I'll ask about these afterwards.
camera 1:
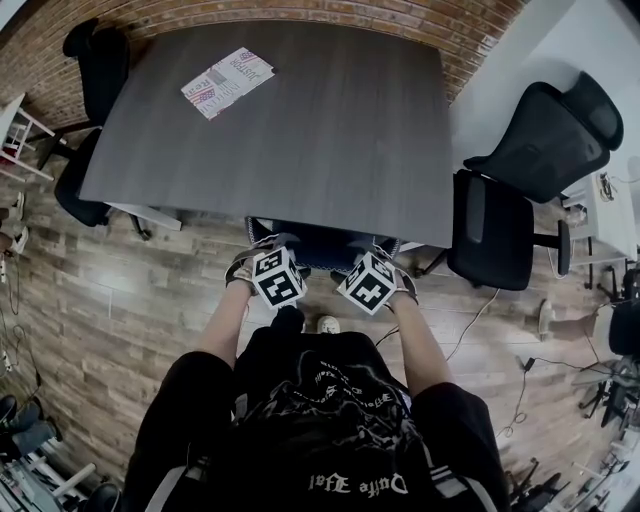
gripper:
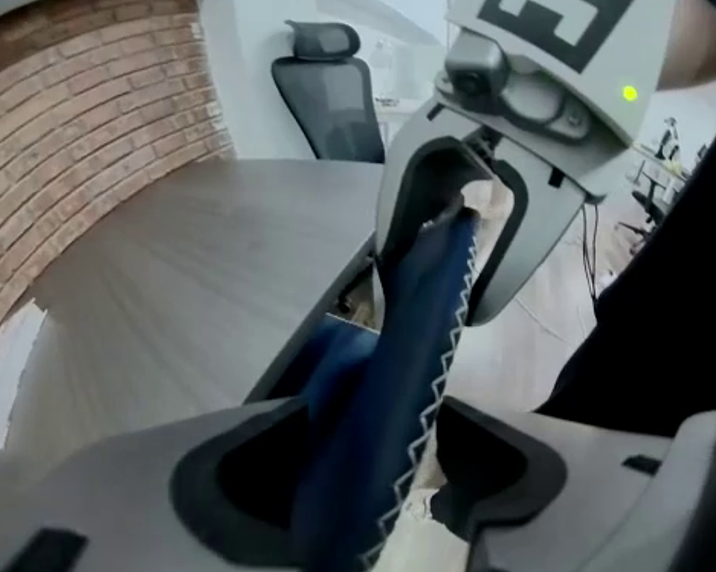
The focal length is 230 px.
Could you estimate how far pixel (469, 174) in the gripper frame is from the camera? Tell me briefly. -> It's 0.137 m away.
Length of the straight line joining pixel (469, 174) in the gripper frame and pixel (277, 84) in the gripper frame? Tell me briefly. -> It comes to 0.751 m.
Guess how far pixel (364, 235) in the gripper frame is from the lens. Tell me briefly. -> Around 0.249 m.
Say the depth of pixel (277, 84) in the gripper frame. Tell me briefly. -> 0.550 m.
